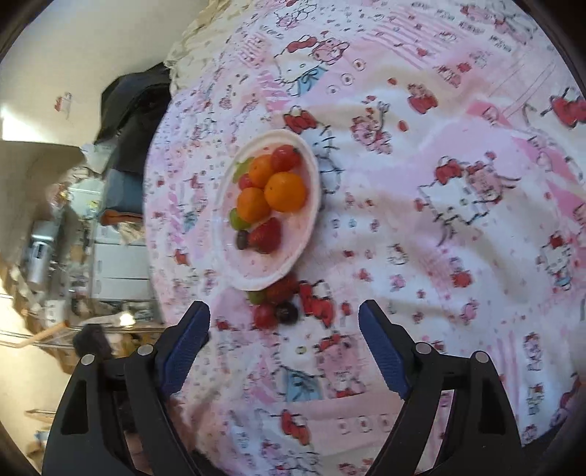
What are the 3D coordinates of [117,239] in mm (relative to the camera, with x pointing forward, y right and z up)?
(2247, -2062, 51)

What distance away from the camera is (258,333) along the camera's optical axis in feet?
0.895

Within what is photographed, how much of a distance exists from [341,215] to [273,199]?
0.238 ft

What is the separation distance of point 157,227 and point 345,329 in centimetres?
48.0

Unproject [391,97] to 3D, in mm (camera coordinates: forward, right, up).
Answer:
(158, 99, 134)

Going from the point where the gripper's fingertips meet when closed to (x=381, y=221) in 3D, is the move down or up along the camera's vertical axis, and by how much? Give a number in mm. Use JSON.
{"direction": "up", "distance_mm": 53}

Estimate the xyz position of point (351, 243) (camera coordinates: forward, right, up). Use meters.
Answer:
(0.189, 0.058, 0.000)

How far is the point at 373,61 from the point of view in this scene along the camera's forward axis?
161 mm

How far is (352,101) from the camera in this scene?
18.6 centimetres

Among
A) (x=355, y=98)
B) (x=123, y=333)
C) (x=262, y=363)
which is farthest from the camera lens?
(x=123, y=333)

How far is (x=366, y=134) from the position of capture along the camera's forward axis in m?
0.186

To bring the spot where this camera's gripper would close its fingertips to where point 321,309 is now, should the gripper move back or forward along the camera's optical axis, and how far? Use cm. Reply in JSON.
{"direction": "forward", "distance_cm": 7.7}

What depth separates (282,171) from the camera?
0.743ft

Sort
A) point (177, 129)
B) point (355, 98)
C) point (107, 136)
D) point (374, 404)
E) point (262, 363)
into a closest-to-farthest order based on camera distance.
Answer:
point (374, 404) < point (355, 98) < point (262, 363) < point (177, 129) < point (107, 136)

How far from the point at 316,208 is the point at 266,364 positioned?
0.181 meters

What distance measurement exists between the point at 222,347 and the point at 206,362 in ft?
0.227

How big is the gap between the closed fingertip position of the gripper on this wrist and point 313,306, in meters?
0.094

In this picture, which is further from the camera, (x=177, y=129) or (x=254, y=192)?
(x=177, y=129)

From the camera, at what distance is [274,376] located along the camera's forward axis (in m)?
0.218

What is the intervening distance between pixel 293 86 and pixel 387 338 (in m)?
0.301

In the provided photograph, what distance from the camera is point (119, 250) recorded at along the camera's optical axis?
2.212 m

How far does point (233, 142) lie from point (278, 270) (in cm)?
23.1

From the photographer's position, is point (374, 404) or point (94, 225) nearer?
point (374, 404)

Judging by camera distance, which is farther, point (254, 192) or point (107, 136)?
point (107, 136)

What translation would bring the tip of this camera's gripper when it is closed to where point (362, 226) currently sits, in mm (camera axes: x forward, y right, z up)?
(51, 64, 51)

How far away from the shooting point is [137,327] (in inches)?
49.53

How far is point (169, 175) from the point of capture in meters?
0.492
